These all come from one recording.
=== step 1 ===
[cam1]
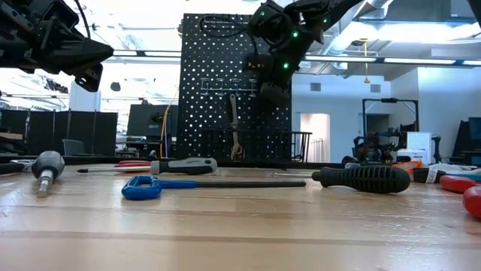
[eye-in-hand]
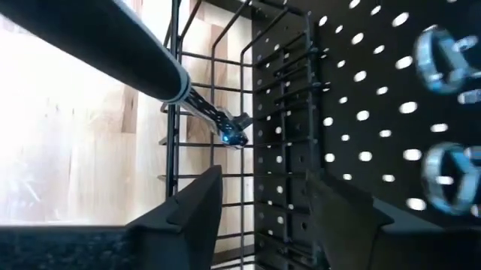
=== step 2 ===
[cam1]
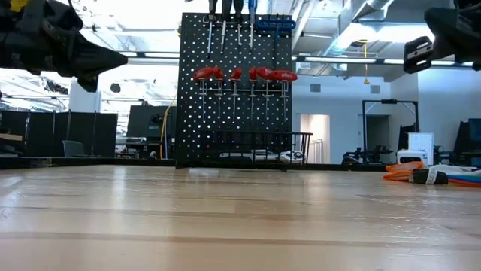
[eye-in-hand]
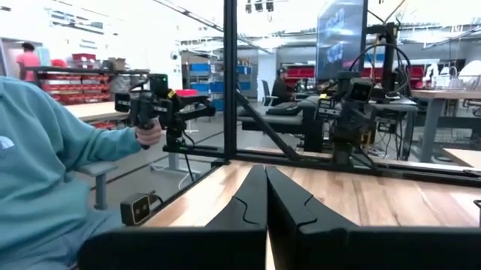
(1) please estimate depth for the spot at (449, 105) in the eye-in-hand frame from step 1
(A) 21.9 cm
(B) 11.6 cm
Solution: B
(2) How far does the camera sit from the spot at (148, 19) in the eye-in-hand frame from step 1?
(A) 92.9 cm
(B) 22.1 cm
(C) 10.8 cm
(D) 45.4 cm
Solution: B
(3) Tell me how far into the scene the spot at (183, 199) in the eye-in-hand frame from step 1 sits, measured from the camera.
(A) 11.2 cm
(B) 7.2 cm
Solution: B
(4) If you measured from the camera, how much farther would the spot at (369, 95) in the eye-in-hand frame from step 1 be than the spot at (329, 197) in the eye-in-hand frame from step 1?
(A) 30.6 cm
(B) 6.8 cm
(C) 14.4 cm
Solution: B
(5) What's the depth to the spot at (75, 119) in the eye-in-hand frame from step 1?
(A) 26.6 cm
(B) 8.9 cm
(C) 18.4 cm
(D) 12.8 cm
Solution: C
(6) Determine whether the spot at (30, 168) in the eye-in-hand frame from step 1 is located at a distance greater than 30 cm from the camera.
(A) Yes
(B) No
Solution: B
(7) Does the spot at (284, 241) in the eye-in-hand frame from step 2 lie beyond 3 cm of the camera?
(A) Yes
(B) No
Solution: A
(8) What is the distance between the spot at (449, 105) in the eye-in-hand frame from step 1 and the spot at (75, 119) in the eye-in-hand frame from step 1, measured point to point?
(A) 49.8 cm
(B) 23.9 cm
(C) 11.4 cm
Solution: B
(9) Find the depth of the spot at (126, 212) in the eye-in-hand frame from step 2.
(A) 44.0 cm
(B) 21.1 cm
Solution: A
